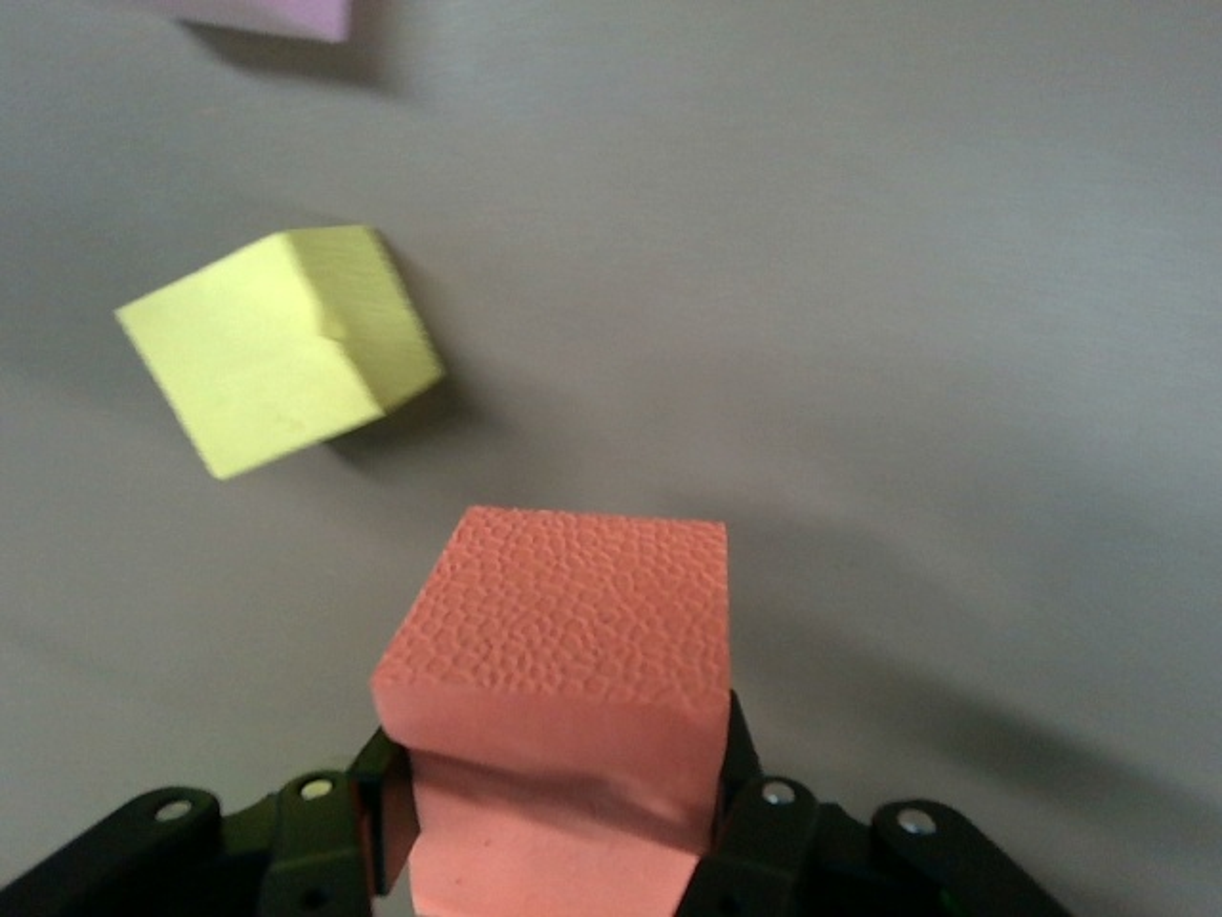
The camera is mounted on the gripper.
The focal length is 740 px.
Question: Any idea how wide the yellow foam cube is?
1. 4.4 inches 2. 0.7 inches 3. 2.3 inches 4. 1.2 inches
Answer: 3.

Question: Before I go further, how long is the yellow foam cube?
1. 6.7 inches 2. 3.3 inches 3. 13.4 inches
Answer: 2.

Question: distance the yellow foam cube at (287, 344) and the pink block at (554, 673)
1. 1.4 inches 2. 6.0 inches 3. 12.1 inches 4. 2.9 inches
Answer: 2.

